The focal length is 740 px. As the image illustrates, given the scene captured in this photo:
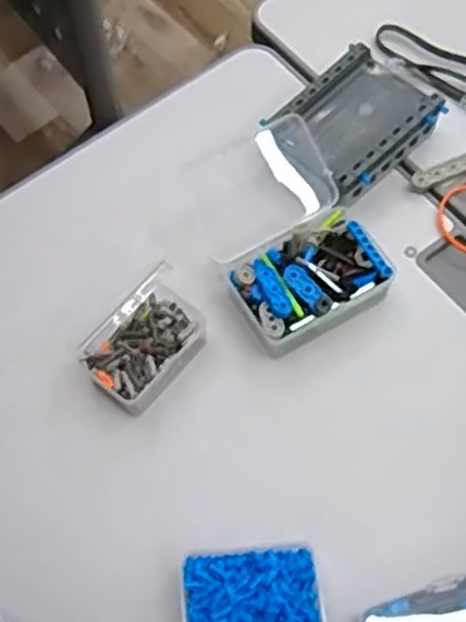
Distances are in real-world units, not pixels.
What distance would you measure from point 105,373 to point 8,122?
3.722 feet

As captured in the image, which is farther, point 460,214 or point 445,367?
point 460,214

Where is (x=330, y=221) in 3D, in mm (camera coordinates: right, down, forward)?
(63, -58, 491)

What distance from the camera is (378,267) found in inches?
18.56

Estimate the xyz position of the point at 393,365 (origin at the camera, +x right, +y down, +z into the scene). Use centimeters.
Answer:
(10.1, 3.5, 46.9)

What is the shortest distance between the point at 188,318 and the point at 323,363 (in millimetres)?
90

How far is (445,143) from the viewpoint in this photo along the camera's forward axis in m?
0.543

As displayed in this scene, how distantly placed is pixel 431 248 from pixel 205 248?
6.00 inches

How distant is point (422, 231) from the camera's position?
513 millimetres

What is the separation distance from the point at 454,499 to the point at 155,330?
8.03 inches

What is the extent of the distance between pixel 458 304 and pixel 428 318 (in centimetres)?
2.8

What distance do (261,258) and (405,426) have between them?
5.41 inches

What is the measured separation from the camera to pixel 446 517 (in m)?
0.422

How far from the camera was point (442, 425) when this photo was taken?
449mm

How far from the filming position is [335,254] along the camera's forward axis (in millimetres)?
475

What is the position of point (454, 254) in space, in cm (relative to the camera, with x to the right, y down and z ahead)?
(14.9, -3.7, 51.1)

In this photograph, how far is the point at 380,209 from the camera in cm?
52.0

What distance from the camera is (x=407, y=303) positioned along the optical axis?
0.487 meters

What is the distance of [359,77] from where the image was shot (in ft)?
1.755

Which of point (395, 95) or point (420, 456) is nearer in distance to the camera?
point (420, 456)
